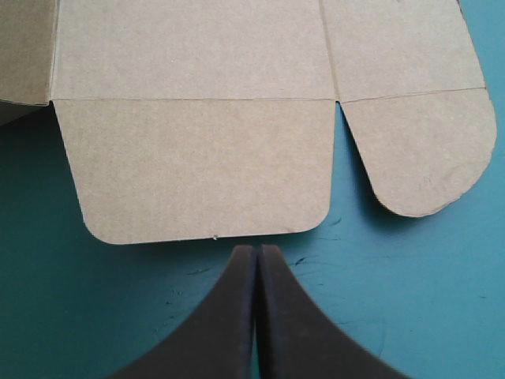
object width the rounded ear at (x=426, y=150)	0.083 m
